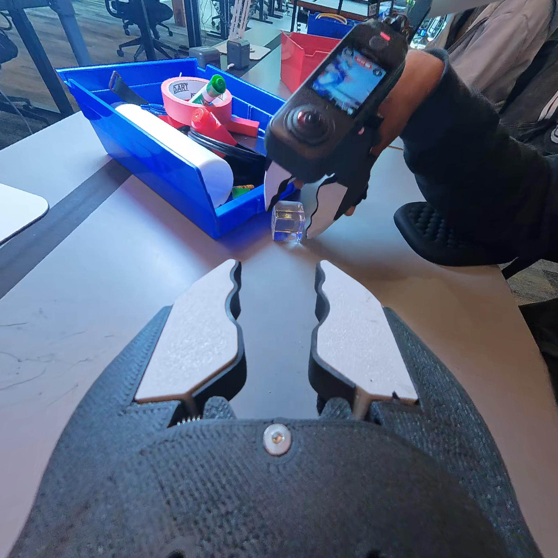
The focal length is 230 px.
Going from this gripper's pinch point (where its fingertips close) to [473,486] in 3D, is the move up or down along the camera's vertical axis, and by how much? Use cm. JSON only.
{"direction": "down", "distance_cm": 5.1}

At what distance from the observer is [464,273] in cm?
32.6

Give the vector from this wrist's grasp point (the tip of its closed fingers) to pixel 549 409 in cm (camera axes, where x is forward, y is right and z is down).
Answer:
(8.4, 26.3, 13.6)

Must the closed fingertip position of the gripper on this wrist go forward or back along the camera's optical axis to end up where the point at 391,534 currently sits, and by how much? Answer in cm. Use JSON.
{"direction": "back", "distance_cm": 10.6}

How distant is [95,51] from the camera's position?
269.6 centimetres

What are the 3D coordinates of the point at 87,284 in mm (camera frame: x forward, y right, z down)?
(242, -197, 6)

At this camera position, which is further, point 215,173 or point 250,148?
point 250,148

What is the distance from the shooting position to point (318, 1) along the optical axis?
2030mm

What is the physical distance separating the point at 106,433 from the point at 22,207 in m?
0.377

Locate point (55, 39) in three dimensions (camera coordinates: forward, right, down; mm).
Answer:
(2778, -2657, -2843)

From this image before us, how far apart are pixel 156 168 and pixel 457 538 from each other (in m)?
0.342

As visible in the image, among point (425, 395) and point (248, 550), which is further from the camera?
point (425, 395)

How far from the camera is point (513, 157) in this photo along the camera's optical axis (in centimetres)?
26.1

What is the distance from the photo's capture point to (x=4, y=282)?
230mm

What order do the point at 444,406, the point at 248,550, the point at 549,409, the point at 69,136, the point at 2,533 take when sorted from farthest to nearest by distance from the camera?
the point at 69,136 > the point at 549,409 > the point at 2,533 > the point at 444,406 > the point at 248,550

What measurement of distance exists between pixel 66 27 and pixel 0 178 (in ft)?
1.110

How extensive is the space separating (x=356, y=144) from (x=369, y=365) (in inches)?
7.28

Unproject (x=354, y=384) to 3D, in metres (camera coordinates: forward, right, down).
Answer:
(0.065, 0.021, 0.029)

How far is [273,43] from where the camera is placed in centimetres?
102.9

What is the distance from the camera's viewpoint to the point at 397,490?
0.043m

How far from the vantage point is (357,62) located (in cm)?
13.9

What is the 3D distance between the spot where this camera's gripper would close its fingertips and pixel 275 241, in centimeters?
17.6

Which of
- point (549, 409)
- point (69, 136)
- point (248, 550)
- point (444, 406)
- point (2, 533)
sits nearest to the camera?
point (248, 550)

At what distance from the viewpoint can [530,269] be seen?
150.8cm

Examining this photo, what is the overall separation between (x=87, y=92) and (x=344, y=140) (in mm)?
325

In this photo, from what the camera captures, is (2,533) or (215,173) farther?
(215,173)

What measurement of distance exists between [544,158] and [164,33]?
5.252 m
